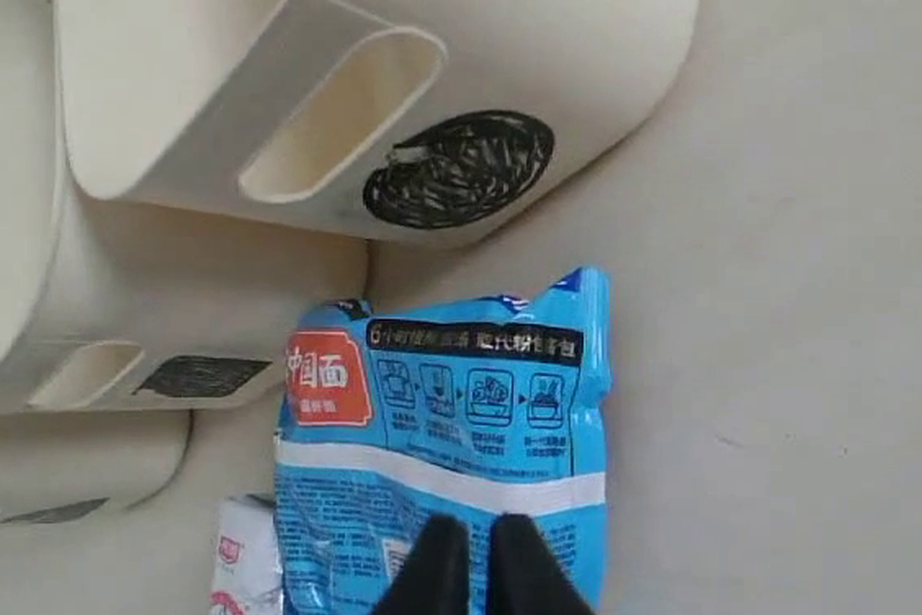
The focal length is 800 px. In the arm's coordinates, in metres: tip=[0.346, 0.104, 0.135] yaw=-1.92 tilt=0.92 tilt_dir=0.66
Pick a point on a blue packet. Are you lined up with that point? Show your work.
Blue packet: pixel (442, 440)
Where the gripper would land if it went straight down: (868, 513)
Gap right in the image ≈ -0.115 m
Gap up in the image ≈ 0.015 m
Image right, in the arm's axes = (cos(yaw), sin(yaw)) = (cos(-1.92), sin(-1.92)) = (-0.342, -0.940)
Image up, in the arm's axes = (-sin(yaw), cos(yaw)) = (0.940, -0.342)
Move = gap right * image right + gap up * image up = -0.115 * (-0.342, -0.940) + 0.015 * (0.940, -0.342) = (0.053, 0.103) m
Goal = tip + move = (0.346, 0.104) + (0.053, 0.103) = (0.399, 0.207) m
Length of the move = sqrt(0.053^2 + 0.103^2) = 0.116 m
Lined up (within 0.02 m)? 0.116 >= 0.02, so no
